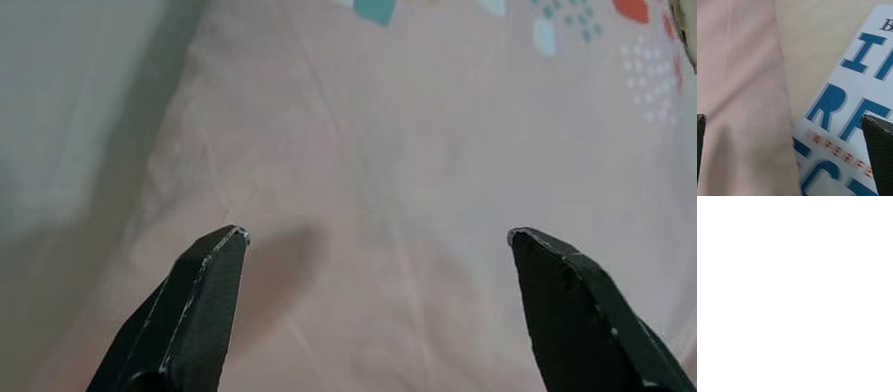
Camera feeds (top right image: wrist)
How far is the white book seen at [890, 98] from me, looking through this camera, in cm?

19.9

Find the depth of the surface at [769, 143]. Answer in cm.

20.4

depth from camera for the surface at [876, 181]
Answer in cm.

10.3

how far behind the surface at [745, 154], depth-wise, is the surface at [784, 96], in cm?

5.1

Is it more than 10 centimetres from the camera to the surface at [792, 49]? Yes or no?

Yes

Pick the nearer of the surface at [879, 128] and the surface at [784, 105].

surface at [879, 128]

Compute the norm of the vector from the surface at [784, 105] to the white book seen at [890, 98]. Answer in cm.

8.4

